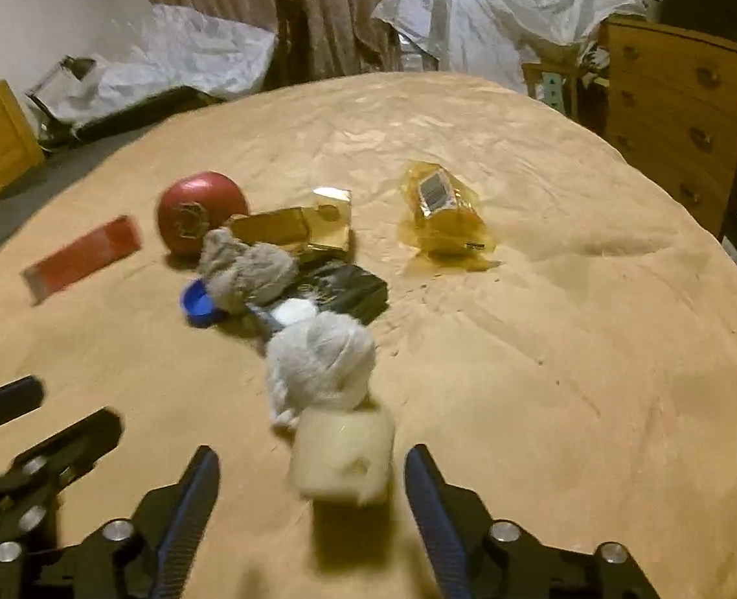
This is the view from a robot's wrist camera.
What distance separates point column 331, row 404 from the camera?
Approximately 15.0 cm.
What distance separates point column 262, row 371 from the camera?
Approximately 20.4 cm.
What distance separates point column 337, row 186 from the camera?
Approximately 39.8 cm.
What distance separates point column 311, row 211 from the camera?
Approximately 25.7 cm.
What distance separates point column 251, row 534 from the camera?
Approximately 13.2 cm.
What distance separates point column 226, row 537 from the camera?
Approximately 13.1 cm.
